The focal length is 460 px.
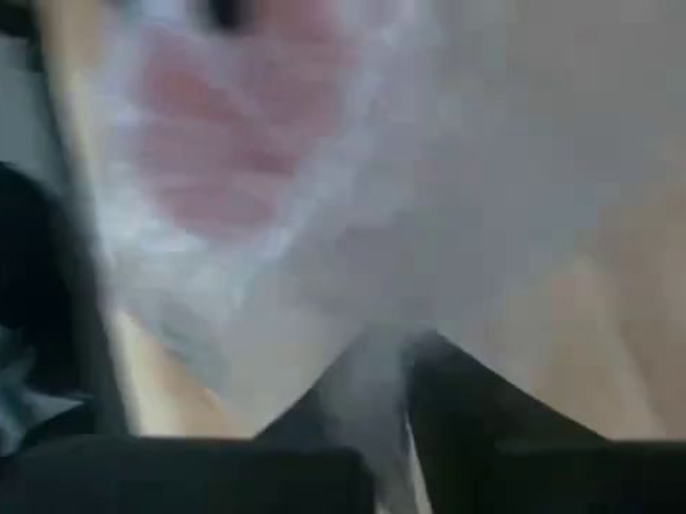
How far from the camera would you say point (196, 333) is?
0.224 metres

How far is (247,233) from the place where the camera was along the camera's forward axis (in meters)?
0.221

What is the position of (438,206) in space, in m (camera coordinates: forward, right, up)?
(0.200, 0.041, 0.022)

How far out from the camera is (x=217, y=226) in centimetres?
22.6

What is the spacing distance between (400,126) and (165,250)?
13.1 cm

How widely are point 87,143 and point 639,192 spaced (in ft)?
0.900

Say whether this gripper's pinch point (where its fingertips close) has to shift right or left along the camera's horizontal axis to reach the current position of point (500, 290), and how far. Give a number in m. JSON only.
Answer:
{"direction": "right", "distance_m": 0.053}

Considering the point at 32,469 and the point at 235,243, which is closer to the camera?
the point at 32,469

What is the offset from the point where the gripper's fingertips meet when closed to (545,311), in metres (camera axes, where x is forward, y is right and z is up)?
(0.075, 0.069, -0.003)

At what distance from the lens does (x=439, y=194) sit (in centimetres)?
20.1

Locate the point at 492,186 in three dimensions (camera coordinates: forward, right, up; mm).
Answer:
(195, 63, 30)

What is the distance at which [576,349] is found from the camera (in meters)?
0.179

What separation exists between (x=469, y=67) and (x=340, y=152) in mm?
67

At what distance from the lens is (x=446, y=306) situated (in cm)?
19.5

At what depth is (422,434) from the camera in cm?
8.5

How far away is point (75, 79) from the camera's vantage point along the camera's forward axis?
0.885ft

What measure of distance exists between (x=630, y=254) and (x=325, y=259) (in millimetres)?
124

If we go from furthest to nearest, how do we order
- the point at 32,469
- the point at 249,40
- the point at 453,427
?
the point at 249,40 > the point at 453,427 > the point at 32,469

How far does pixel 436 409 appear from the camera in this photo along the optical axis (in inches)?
3.00

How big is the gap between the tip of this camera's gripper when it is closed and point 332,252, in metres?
0.105

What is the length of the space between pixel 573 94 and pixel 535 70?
0.019m

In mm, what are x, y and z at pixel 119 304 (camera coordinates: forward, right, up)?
(242, -117, -25)

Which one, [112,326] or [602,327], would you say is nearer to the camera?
[602,327]

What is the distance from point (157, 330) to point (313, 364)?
0.085 m

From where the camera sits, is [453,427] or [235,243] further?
[235,243]

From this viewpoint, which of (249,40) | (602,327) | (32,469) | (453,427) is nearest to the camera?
(32,469)

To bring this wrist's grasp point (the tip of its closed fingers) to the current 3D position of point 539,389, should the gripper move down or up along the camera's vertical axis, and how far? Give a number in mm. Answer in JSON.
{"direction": "down", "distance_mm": 33}
